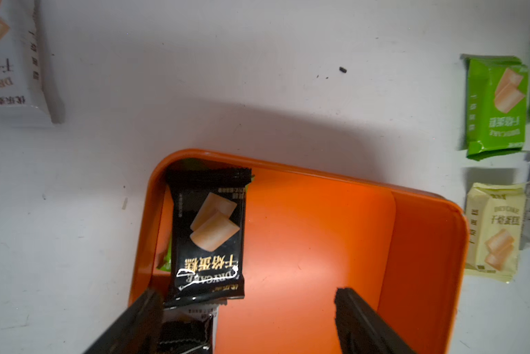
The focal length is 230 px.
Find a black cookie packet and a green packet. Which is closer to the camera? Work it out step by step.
Black cookie packet: at (209, 194), depth ≈ 13.8 cm
Green packet: at (497, 77), depth ≈ 18.1 cm
Depths: 13.8 < 18.1
Closer: black cookie packet
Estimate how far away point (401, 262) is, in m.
0.179
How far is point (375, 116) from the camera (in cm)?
18.4
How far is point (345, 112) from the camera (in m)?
0.180
